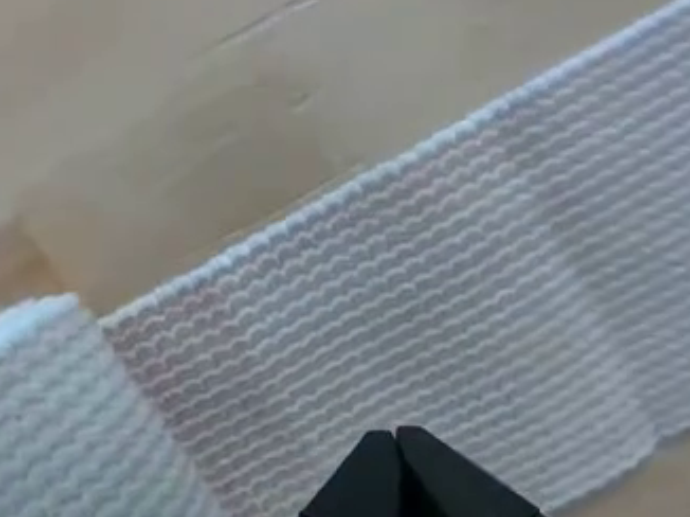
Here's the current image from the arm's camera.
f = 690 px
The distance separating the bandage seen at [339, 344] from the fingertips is 1.0 inches.
